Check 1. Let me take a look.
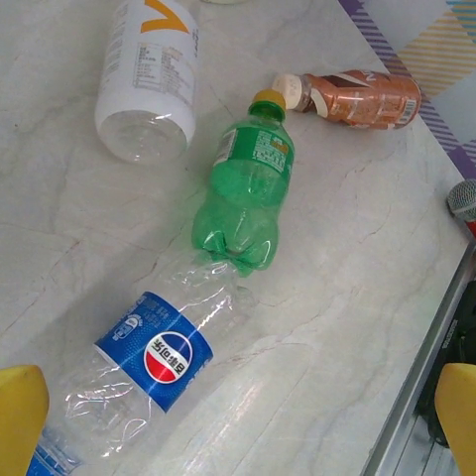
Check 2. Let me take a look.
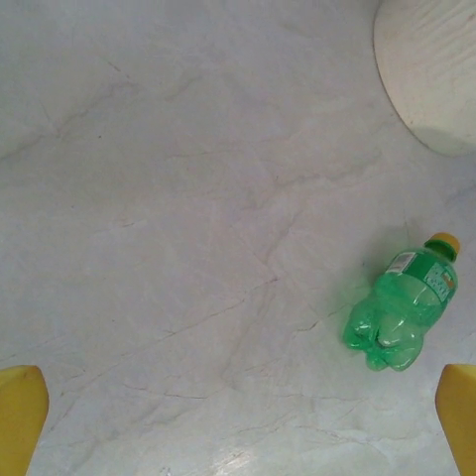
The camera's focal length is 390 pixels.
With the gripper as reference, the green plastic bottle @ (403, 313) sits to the right.
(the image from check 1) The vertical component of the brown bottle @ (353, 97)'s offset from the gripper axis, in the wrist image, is 30 mm up.
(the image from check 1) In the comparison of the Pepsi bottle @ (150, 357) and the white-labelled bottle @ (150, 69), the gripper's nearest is the Pepsi bottle.
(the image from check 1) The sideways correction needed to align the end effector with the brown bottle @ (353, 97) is 115 mm to the right.
